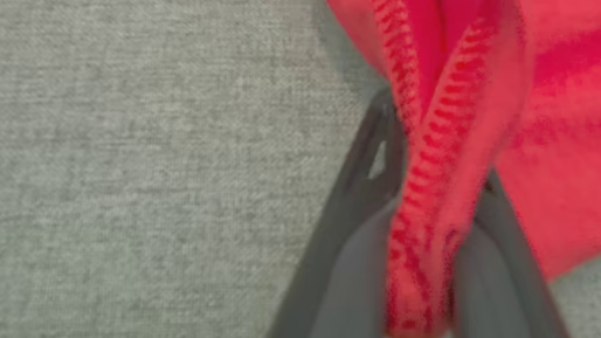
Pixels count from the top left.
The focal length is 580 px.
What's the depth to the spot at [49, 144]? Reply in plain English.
The distance from the camera to the spot at [49, 144] is 12.0 centimeters.

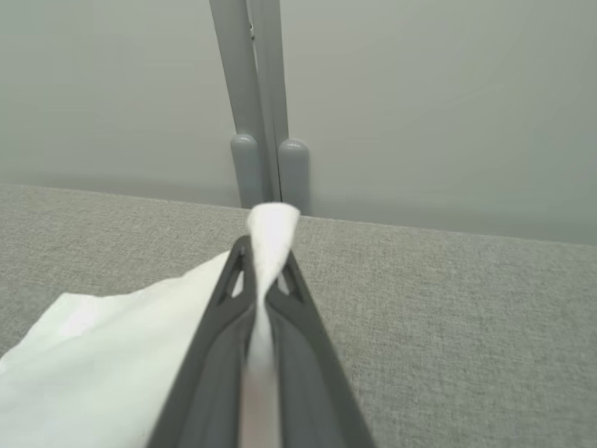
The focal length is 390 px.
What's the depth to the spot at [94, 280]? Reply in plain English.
The distance from the camera to the spot at [94, 280] is 20.1 centimeters.

